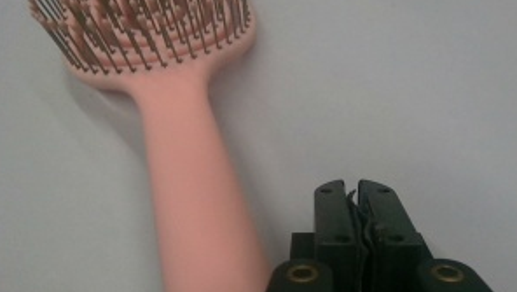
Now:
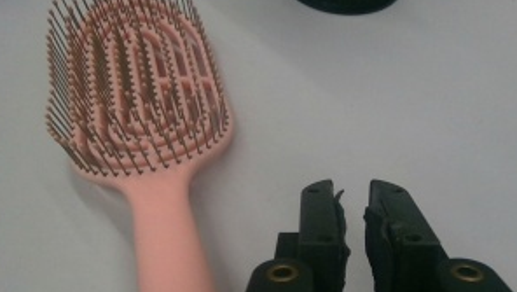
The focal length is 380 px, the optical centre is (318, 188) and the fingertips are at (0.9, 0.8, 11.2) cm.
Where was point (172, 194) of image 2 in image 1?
[189, 95]
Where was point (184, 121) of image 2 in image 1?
[198, 14]
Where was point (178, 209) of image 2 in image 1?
[197, 114]
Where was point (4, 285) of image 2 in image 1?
out of view
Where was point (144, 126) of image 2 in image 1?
[150, 20]
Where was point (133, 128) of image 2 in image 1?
[138, 22]
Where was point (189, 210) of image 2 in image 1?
[211, 116]
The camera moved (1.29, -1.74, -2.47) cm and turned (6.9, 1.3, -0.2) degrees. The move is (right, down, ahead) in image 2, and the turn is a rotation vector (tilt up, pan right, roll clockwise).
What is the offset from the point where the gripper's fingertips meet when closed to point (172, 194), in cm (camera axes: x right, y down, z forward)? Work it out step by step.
Same point in image 1: (189, 95)
Lens distortion: small
Corrected for the turn = (189, 95) rotated by (-6.9, -1.3, 0.2) degrees = (182, 141)
Parallax in y = 141 − 194 = -53 px
Pixels from centre = 141 − 188 = -47 px
Depth = (focal length × move down − pixels from centre × move ahead) ÷ parallax = (380 × (-1.74) − (-47) × (-2.47)) ÷ (-53) = (-661.2 − 116.09) ÷ (-53) = -777.29 ÷ (-53) = 14.7 cm
Right of the camera = (x − centre x) × depth ÷ focal length = (172 − 318) × 14.7 ÷ 380 = -5.6 cm
Down from the camera = (y − centre y) × depth ÷ focal length = (194 − 188) × 14.7 ÷ 380 = 0.2 cm
Offset = (right, down, depth) − fingertips = (-5.6, 0.2, 14.7) − (0.9, 0.8, 11.2) = (-6.5, -0.6, 3.5) cm
Is that point where the fingertips would close? no
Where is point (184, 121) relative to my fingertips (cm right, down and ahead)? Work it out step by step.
Same point in image 1: (198, 14)
Lens distortion: small
Corrected for the turn = (198, 14) rotated by (-6.9, -1.3, 0.2) degrees = (195, 65)
Parallax in y = 65 − 121 = -56 px
Pixels from centre = 65 − 188 = -123 px
Depth = (focal length × move down − pixels from centre × move ahead) ÷ parallax = (380 × (-1.74) − (-123) × (-2.47)) ÷ (-56) = (-661.2 − 303.81) ÷ (-56) = -965.01 ÷ (-56) = 17.2 cm
Right of the camera = (x − centre x) × depth ÷ focal length = (184 − 318) × 17.2 ÷ 380 = -6.1 cm
Down from the camera = (y − centre y) × depth ÷ focal length = (121 − 188) × 17.2 ÷ 380 = -3.0 cm
Offset = (right, down, depth) − fingertips = (-6.1, -3.0, 17.2) − (0.9, 0.8, 11.2) = (-7.0, -3.8, 6.0) cm
Is that point where the fingertips would close? no
